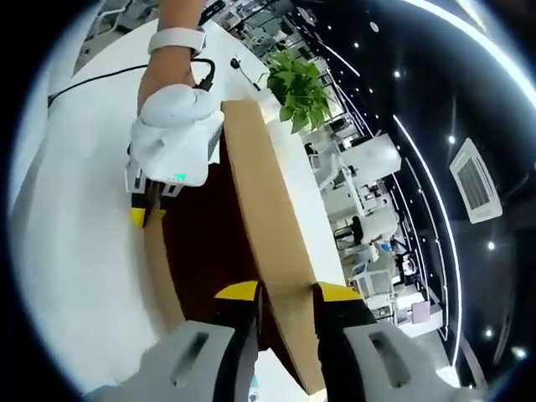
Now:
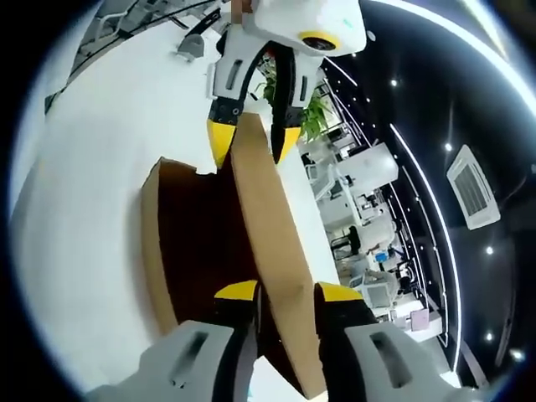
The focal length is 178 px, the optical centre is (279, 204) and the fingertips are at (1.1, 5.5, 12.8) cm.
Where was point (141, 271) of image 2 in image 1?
[145, 264]
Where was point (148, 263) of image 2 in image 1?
[152, 259]
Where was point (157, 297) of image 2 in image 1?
[162, 289]
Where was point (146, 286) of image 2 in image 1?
[151, 280]
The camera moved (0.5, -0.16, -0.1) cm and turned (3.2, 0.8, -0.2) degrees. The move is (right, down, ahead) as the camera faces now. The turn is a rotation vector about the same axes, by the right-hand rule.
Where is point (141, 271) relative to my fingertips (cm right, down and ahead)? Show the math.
In image 1: (145, 264)
Lens distortion: too large to triangulate
Estimated depth ≈ 18.4 cm
Right of the camera ≈ -20.1 cm
Down from the camera ≈ 9.7 cm
Offset = (right, down, depth) - fingertips = (-20.1, 9.7, 18.4) - (1.1, 5.5, 12.8) = (-21.2, 4.2, 5.6) cm
Between the fingers? no
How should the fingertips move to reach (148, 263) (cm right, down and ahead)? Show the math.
In image 1: (152, 259)
Lens distortion: too large to triangulate
Estimated depth ≈ 18.2 cm
Right of the camera ≈ -17.8 cm
Down from the camera ≈ 8.0 cm
Offset = (right, down, depth) - fingertips = (-17.8, 8.0, 18.2) - (1.1, 5.5, 12.8) = (-18.9, 2.5, 5.4) cm
Between the fingers? no
